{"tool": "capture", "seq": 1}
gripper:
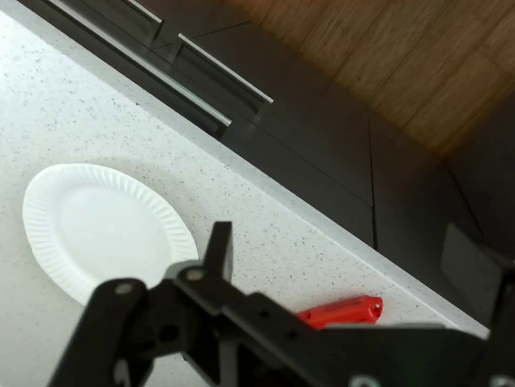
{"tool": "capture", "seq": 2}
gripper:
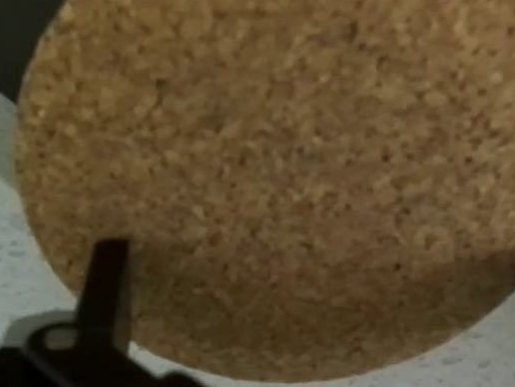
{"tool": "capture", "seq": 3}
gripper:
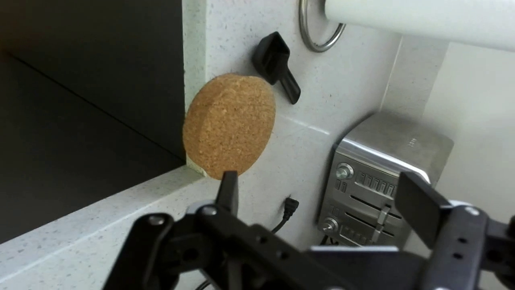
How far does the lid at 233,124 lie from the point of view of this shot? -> That's 0.286 meters.
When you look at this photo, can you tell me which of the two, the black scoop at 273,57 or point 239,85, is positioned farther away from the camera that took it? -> The more distant is the black scoop at 273,57.
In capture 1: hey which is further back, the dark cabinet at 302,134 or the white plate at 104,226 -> That's the dark cabinet.
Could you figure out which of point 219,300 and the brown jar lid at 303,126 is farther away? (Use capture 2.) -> Point 219,300, by depth.
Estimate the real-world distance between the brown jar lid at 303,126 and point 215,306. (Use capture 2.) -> Around 0.047 meters.
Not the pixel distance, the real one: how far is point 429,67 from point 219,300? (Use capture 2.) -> They're about 0.065 meters apart.
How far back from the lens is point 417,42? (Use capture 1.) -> I'd estimate 1.163 meters.
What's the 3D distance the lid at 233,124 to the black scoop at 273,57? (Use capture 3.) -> Approximately 0.104 meters.
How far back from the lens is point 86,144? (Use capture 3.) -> 0.396 meters, roughly.
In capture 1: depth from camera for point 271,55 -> The depth is 0.991 meters.
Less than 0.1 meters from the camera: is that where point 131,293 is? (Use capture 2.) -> no
